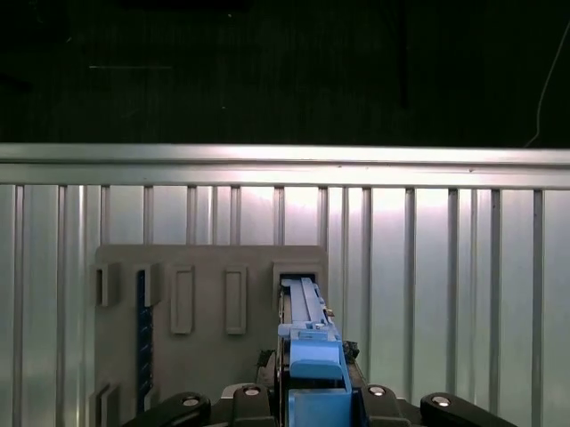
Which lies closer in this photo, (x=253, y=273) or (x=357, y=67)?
(x=253, y=273)

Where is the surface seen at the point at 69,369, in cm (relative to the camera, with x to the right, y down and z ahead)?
(-19.4, 13.7, 31.5)

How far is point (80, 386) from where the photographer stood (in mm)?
315

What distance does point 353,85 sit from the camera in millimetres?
1072

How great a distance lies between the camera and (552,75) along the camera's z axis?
1.095 m

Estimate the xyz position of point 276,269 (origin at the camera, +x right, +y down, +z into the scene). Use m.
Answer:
(-0.006, 0.042, 0.288)

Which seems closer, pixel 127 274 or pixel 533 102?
pixel 127 274

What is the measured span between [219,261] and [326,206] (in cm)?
10.7

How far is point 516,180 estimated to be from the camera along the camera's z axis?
32.1 centimetres

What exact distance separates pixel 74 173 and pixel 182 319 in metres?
0.164

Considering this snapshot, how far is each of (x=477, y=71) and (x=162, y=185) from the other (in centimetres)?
112.9

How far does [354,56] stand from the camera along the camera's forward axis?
107.6 centimetres

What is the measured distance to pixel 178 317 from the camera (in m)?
0.302

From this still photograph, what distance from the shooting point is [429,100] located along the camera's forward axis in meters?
1.075

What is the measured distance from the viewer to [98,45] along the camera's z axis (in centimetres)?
106.7

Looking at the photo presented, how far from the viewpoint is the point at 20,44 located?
3.488 feet

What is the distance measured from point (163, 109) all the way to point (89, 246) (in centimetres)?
84.8

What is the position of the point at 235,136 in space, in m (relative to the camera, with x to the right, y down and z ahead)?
(-0.145, -0.246, 1.062)

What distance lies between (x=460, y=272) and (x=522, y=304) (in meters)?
0.065

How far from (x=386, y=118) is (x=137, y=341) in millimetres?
982

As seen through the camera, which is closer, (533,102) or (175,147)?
(175,147)
